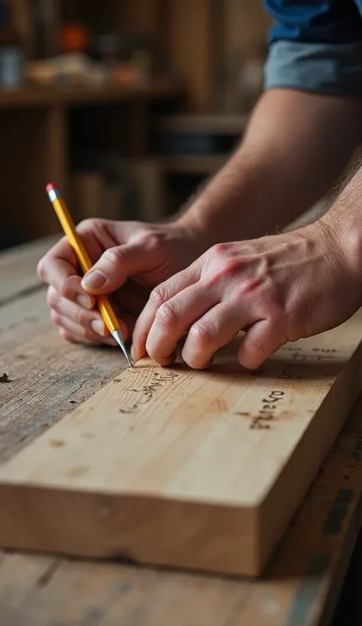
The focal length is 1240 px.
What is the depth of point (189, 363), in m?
0.890
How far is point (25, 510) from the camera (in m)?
0.727
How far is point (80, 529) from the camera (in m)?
0.722
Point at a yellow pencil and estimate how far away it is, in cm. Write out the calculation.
Position in the image: (85, 262)
Endpoints: (50, 183), (131, 365)
Apparent size = √((131 − 50)² + (365 − 183)²) = 199 px
Actual size ≈ 16.5 cm
Distance from the camera = focal length × actual size ÷ apparent size = 1240 × 16.5 ÷ 199 = 102.8 cm
